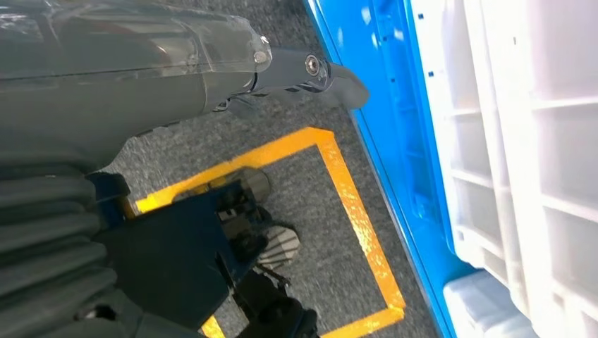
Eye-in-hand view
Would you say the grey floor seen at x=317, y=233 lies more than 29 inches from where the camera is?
no
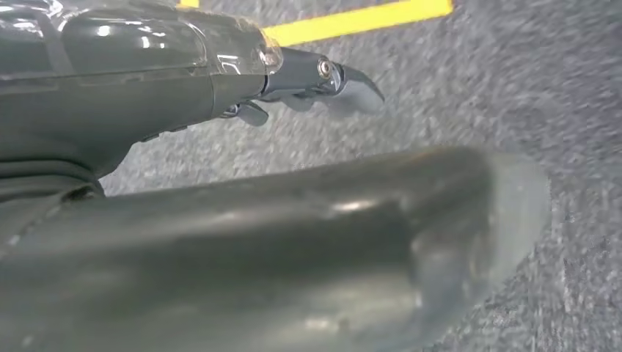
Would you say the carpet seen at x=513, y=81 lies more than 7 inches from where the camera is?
yes
